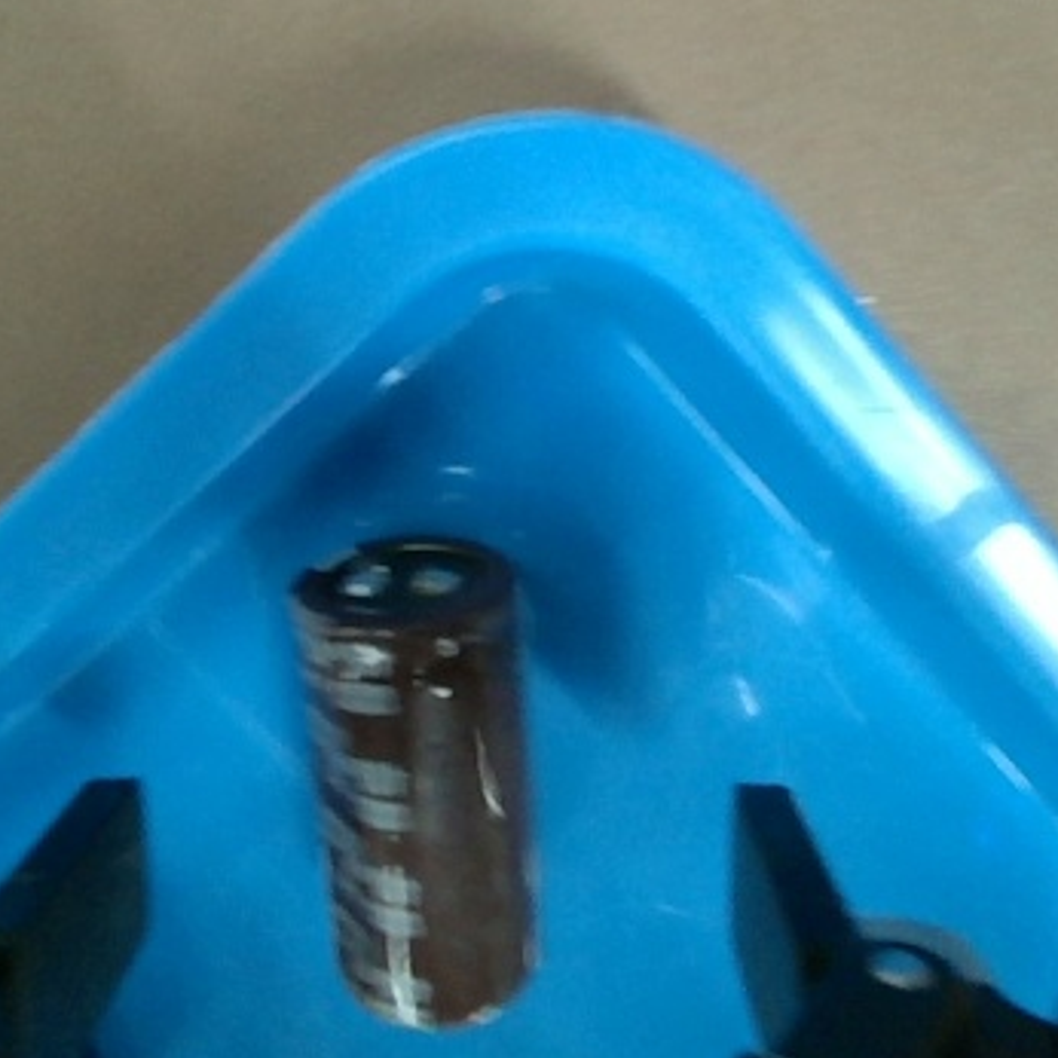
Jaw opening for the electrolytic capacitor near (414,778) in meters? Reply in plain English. 0.028 m
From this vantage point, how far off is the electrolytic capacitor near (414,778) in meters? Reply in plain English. 0.154 m or so.
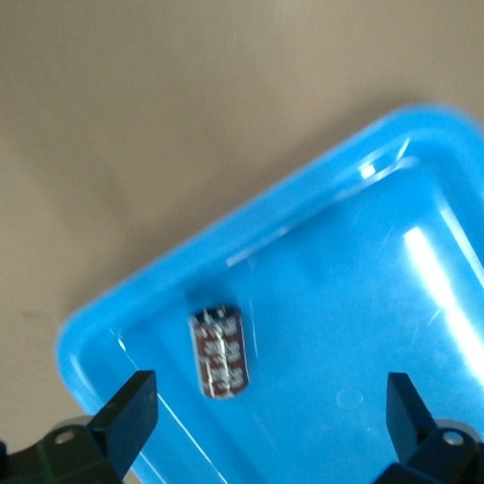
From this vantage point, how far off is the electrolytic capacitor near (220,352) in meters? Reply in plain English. 0.213 m or so.
